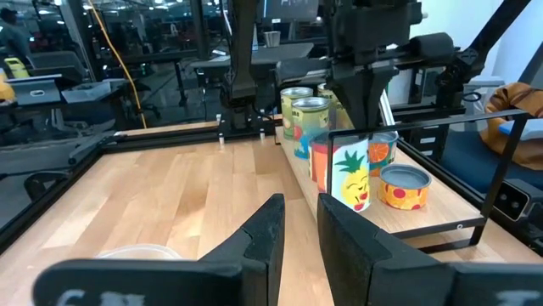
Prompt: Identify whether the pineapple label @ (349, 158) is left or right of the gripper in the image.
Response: Right.

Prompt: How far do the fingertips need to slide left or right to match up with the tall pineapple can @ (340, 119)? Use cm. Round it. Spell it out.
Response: Right eleven centimetres.

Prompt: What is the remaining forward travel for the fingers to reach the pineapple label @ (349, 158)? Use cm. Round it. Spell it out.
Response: Eighteen centimetres.

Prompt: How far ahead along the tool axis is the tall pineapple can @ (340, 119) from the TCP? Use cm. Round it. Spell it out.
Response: Forty-one centimetres.

